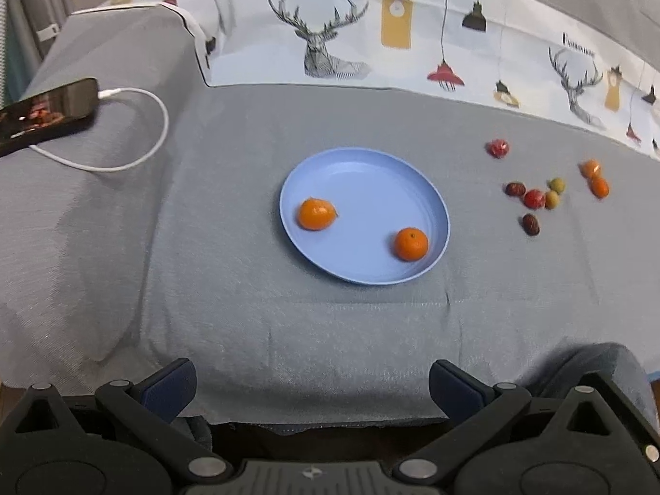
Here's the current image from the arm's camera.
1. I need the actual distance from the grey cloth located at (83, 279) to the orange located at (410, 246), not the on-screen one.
I'd say 32.0 centimetres.
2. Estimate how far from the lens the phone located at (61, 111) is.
About 24.5 centimetres from the camera.
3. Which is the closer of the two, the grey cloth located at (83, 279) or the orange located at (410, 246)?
Should be the grey cloth.
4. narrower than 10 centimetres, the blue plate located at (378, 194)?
no
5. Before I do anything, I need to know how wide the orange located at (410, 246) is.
I'd put it at 3.8 centimetres.
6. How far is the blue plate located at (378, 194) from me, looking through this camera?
Maybe 43.5 centimetres.
